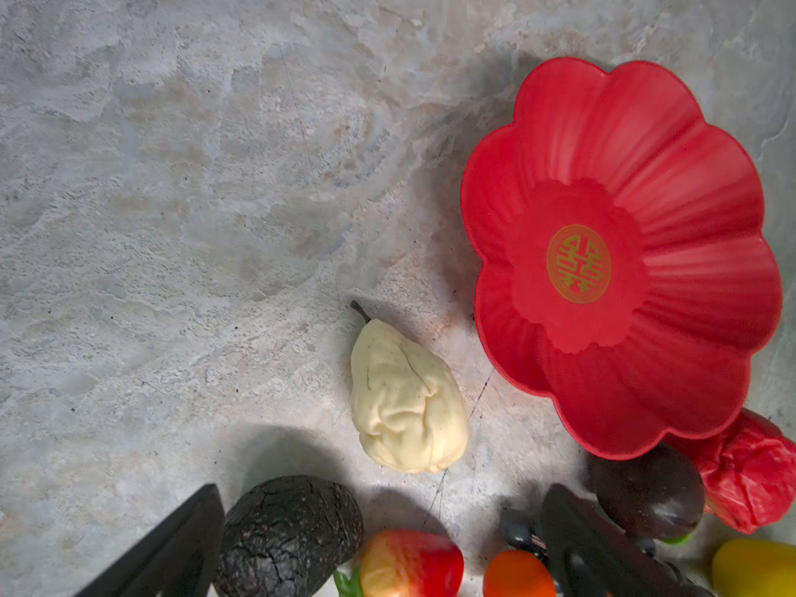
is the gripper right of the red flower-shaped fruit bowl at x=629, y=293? No.
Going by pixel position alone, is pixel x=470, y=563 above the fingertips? No.
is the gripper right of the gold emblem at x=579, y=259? No.
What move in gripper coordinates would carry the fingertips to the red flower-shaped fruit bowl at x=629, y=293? 208 mm right / 27 mm down / 188 mm forward.
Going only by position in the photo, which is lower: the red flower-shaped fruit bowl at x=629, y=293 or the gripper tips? The gripper tips.
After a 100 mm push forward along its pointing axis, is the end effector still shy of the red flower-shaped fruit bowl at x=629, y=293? Yes.
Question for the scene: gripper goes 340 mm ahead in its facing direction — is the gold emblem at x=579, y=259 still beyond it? No.
